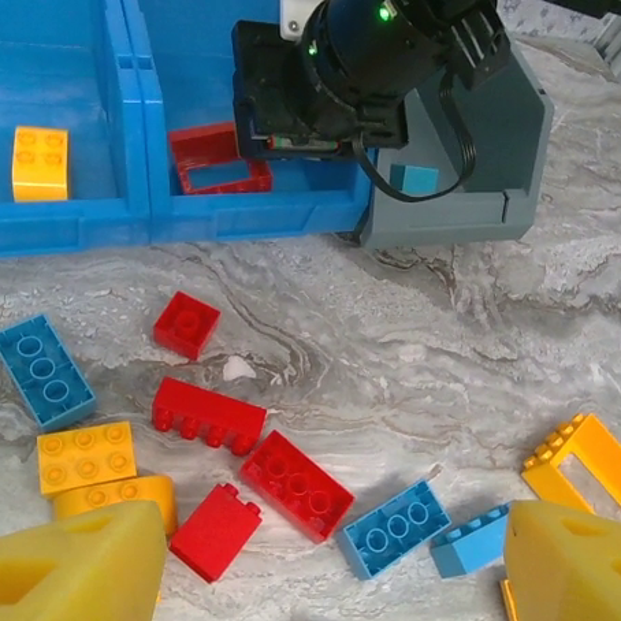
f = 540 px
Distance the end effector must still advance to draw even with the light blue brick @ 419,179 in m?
0.400

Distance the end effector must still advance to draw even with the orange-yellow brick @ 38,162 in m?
0.284

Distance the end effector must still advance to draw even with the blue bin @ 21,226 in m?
0.233

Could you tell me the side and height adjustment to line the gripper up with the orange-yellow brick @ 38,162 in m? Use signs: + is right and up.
(-0.190, 0.021)

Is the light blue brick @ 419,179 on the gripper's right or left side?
right

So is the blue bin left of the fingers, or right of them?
left

